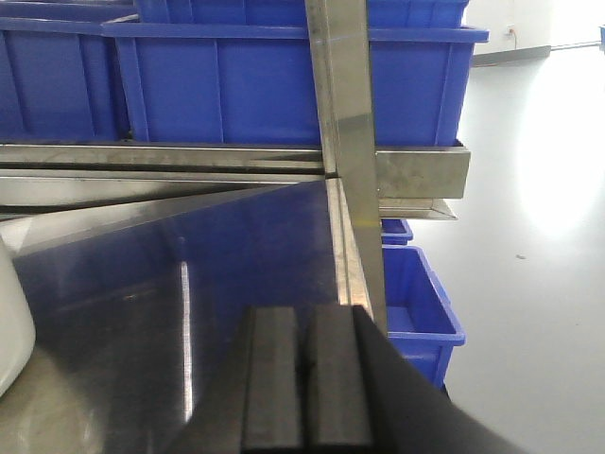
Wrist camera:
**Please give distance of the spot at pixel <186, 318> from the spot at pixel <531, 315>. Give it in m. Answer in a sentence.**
The spot at pixel <186, 318> and the spot at pixel <531, 315> sit about 1.371 m from each other.

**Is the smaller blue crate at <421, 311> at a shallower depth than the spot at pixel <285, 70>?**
No.

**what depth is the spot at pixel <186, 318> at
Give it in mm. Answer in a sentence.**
The range from the camera to the spot at pixel <186, 318> is 330 mm.

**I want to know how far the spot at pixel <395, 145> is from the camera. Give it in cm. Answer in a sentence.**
Along the camera's viewing axis, the spot at pixel <395, 145> is 62.6 cm out.

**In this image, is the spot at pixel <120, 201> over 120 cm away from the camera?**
No.

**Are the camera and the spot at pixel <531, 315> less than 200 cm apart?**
Yes.

